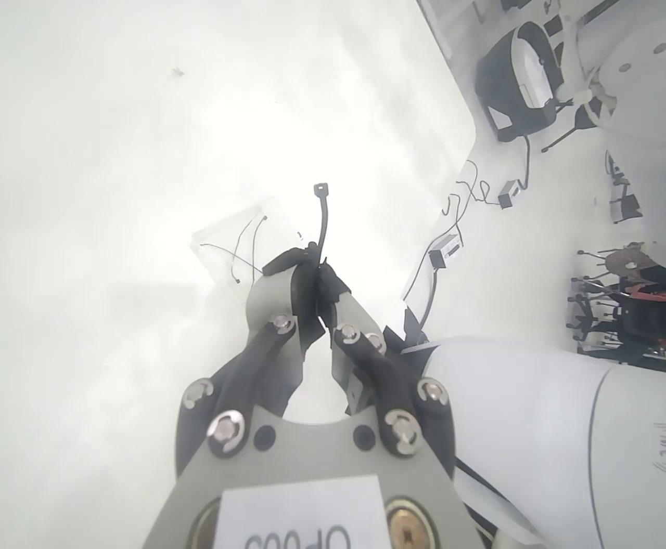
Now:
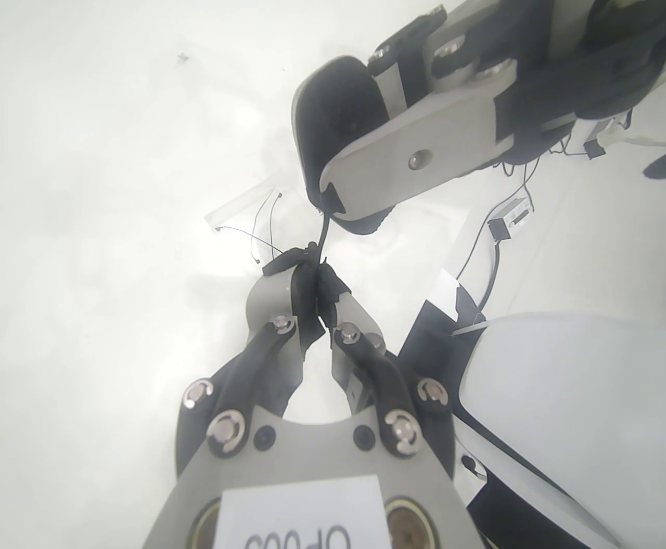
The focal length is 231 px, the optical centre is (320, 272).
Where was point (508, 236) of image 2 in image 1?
[443, 265]
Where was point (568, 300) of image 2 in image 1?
[487, 322]
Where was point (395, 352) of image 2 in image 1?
hidden
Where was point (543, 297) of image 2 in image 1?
[469, 319]
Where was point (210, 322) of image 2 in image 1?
[181, 343]
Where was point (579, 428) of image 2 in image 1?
[508, 434]
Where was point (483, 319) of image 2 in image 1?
[425, 339]
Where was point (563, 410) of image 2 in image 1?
[496, 420]
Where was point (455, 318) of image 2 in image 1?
[403, 337]
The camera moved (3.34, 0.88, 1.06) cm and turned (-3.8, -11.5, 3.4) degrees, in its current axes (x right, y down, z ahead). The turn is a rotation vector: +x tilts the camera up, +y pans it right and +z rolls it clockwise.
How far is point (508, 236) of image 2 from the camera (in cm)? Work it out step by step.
In image 1: (443, 265)
Lens distortion: small
With the camera's turn undone = (443, 265) rotated by (3.8, 11.5, -3.4) degrees = (510, 238)
Shift in x = 510 − 508 = 2 px, too small to triangulate
Depth ≈ 131.2 cm
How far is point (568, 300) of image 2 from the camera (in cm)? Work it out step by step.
In image 1: (487, 322)
Lens distortion: small
With the camera's turn undone = (487, 322) rotated by (3.8, 11.5, -3.4) degrees = (571, 301)
Shift in x = 571 − 568 = 3 px, too small to triangulate
Depth ≈ 161.0 cm
